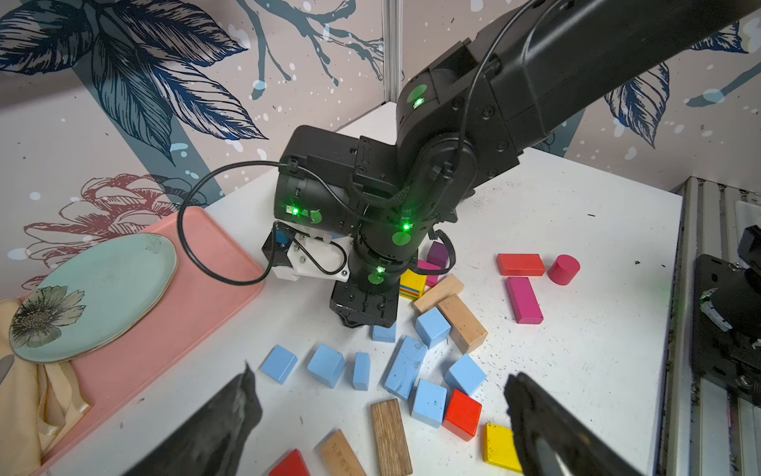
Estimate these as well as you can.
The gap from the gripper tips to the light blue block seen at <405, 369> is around 23.3 cm.
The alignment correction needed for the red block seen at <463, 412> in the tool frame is 8.4 cm right and 17.9 cm down.
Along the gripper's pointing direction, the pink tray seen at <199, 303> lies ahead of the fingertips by 23.8 cm.
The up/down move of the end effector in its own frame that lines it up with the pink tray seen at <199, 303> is 17.1 cm down.
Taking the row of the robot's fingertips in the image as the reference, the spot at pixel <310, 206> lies above it.
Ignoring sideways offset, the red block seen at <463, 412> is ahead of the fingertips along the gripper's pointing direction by 9.8 cm.
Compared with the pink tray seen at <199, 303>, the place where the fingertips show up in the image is lower.
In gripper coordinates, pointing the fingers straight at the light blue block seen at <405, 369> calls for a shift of 3.1 cm right and 18.0 cm down.
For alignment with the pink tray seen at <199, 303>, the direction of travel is left.
